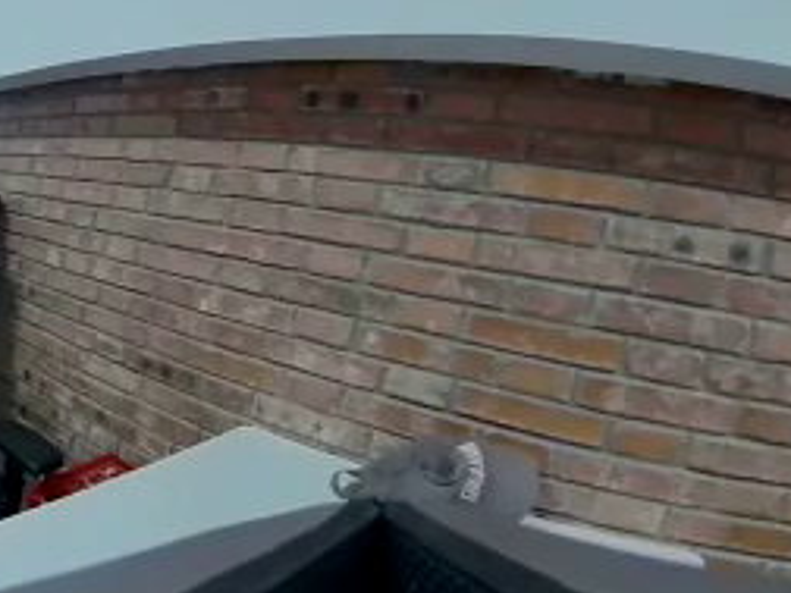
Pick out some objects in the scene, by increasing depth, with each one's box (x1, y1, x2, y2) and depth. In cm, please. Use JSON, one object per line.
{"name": "gray object", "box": [333, 436, 540, 521], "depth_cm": 62.4}
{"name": "red bag", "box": [25, 455, 132, 508], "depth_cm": 92.6}

